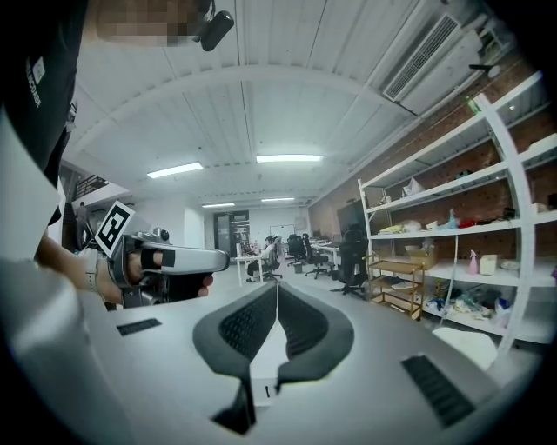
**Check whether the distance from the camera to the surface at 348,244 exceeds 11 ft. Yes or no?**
No.

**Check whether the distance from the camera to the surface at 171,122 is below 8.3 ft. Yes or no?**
Yes.

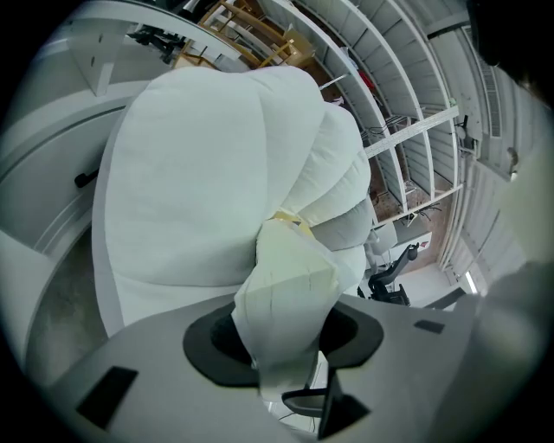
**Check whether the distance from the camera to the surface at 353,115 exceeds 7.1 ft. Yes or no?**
No.

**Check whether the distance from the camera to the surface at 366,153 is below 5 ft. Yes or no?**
Yes.

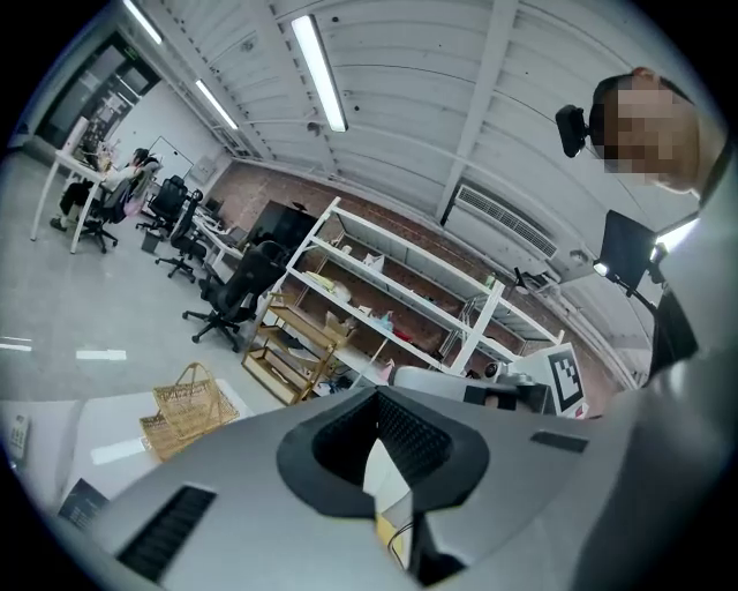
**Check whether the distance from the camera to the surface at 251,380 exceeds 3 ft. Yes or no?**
Yes.

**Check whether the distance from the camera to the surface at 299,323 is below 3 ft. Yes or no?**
No.

